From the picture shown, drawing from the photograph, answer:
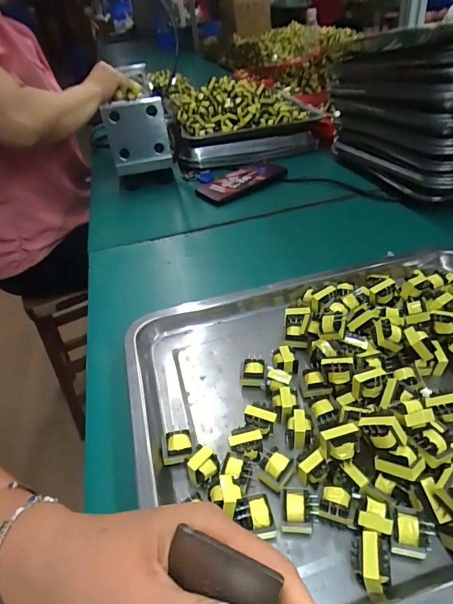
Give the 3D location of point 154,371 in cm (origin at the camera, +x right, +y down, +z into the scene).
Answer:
(-6.7, 6.4, 35.5)

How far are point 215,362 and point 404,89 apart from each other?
0.425 m

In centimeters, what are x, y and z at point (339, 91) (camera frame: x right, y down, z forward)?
(17.6, -32.9, 60.0)

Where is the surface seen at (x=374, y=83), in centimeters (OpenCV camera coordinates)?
(21.0, -31.0, 54.3)

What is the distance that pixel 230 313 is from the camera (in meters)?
0.403

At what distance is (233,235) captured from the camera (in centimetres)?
55.0

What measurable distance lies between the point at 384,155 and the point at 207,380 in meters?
0.451

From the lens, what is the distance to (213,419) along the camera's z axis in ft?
1.040

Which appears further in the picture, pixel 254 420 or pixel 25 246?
pixel 25 246

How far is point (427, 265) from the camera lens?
43.8cm

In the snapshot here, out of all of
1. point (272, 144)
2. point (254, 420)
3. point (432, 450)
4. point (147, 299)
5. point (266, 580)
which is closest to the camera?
point (266, 580)

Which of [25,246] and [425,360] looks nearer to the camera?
[425,360]

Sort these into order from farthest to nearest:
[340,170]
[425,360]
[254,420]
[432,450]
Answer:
[340,170], [425,360], [254,420], [432,450]

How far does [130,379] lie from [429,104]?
47.2 cm

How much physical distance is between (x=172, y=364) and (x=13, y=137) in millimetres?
489

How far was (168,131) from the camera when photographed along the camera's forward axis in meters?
0.694

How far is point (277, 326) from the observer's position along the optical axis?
1.294 feet

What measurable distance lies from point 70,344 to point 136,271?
1.082m

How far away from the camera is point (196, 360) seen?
364 mm

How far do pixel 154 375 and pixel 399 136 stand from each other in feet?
1.524

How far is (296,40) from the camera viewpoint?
1727 millimetres

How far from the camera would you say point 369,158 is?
611mm

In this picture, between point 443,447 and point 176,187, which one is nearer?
point 443,447
